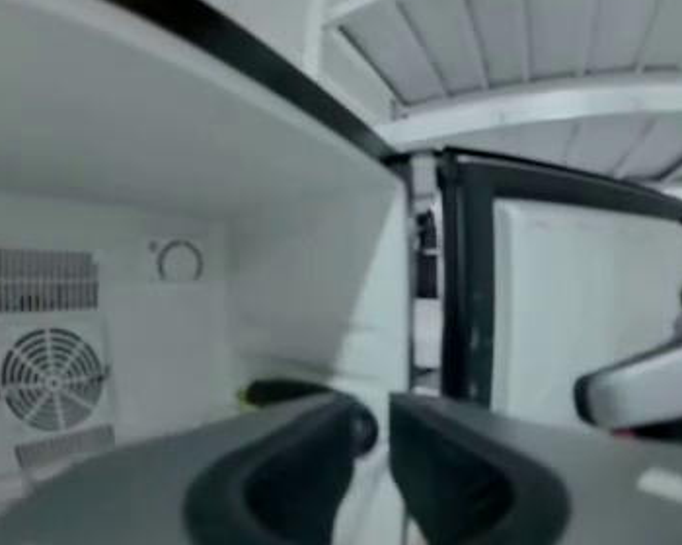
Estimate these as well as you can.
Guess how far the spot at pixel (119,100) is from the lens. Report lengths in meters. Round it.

0.08 meters

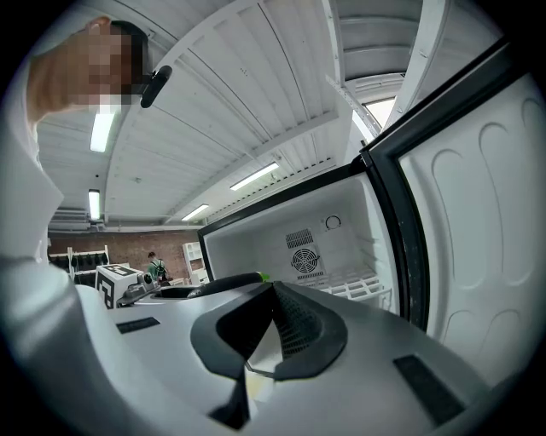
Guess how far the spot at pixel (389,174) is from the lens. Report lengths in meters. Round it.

0.11 meters

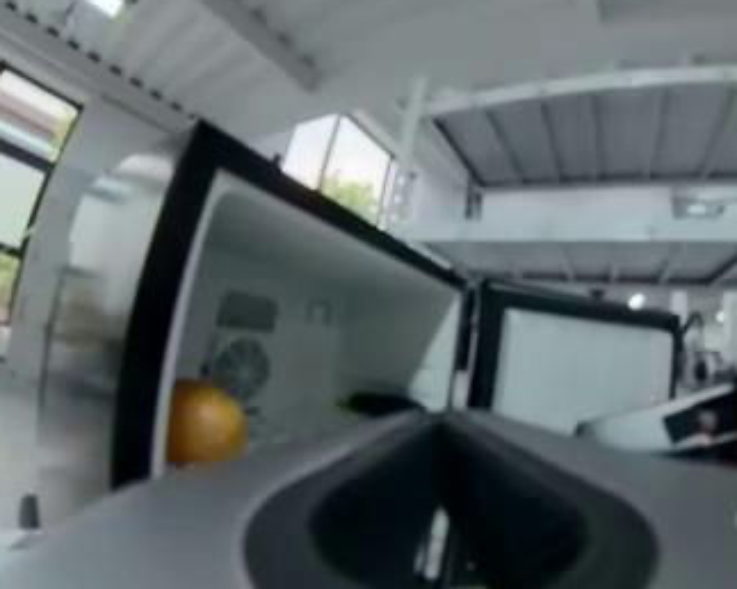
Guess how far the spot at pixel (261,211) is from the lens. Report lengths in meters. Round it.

0.23 meters

